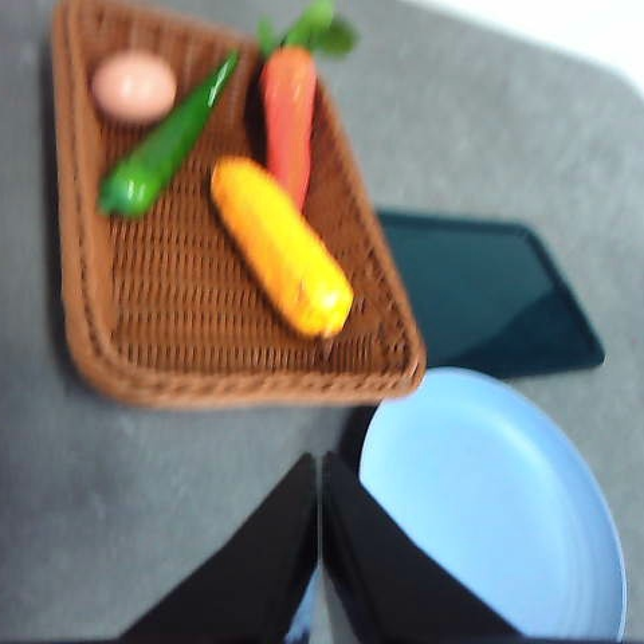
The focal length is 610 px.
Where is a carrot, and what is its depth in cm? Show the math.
Position in the image: (287, 108)
Opposite edges: (266, 130), (311, 130)
Apparent span = 311 - 266 = 45 px
Physical span ≈ 3.3 cm
Distance from the camera = focal length × physical span / apparent span = 610 × 3.3 / 45 = 44.7 cm
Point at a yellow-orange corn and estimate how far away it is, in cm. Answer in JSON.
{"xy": [279, 247], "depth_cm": 37.1}
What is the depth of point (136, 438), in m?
0.322
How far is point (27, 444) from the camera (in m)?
0.295
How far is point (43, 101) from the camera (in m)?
0.415
